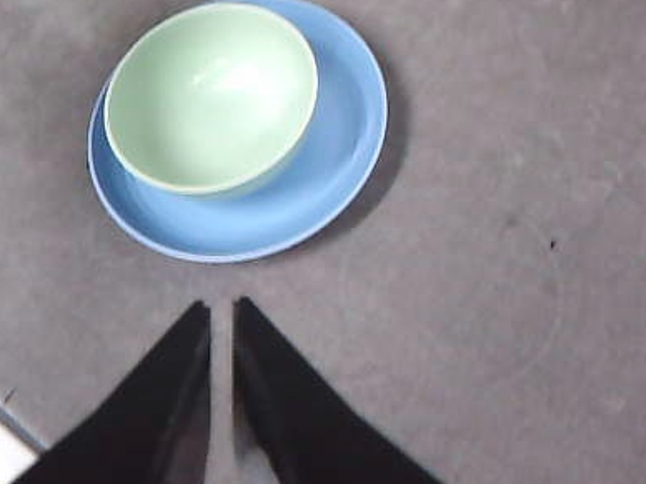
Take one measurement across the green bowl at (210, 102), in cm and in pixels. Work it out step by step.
True size ≈ 13.3 cm
Edges: (105, 98), (315, 98)
Apparent size = 315 − 105 = 210 px
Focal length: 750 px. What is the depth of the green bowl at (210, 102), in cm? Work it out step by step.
Depth = focal length × true size ÷ apparent size = 750 × 13.3 ÷ 210 = 47.5 cm
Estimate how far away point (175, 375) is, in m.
0.095
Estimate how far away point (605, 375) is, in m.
0.385
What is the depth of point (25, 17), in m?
0.616
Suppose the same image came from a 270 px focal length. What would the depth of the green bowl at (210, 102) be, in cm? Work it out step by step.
Depth = focal length × true size ÷ apparent size = 270 × 13.3 ÷ 210 = 17.1 cm
